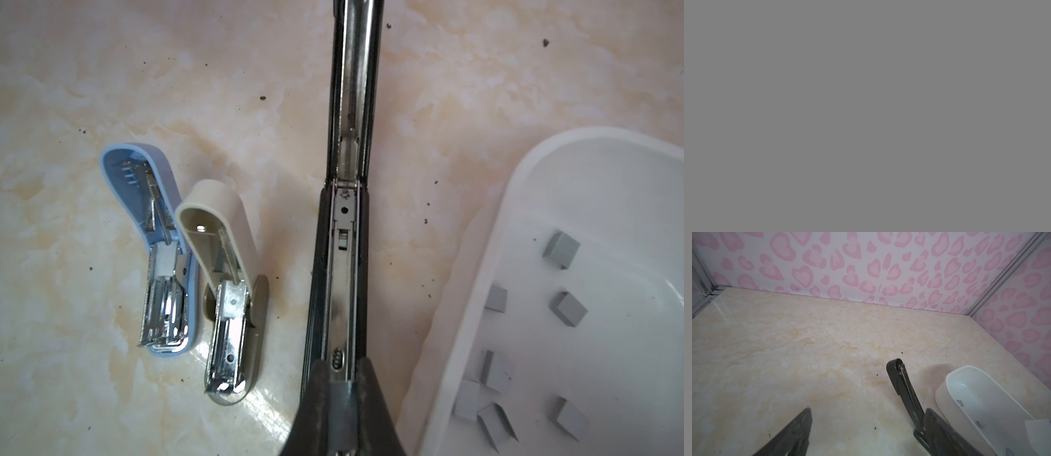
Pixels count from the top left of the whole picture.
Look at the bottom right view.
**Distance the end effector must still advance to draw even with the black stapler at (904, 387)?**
Around 0.108 meters forward.

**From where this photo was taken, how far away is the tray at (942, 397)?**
Roughly 0.286 meters.

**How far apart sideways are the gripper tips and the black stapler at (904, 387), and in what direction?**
About 0.070 meters right.

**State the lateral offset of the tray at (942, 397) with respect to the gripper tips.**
Just about 0.176 meters right.

